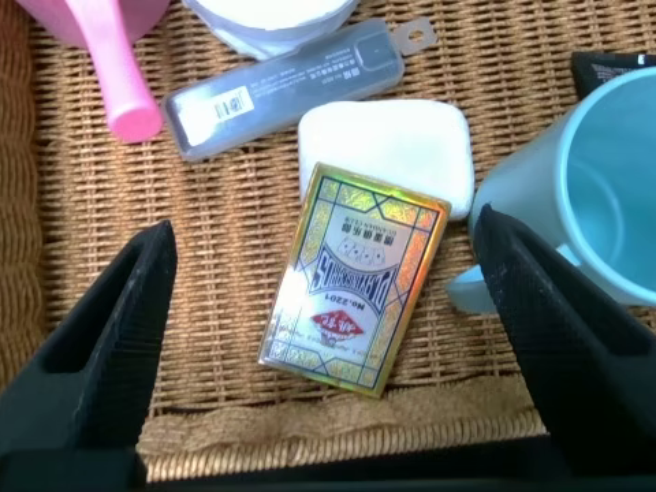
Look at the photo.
Judging by the image, how wide do you think the gold-and-red printed card box seen at (356, 279) is, in m?
0.063 m

The gold-and-red printed card box seen at (356, 279) length, in m?
0.100 m

How far apart, point to point, are the barcode label seen at (233, 104) and the gold-and-red printed card box seen at (356, 279), in m?
0.109 m

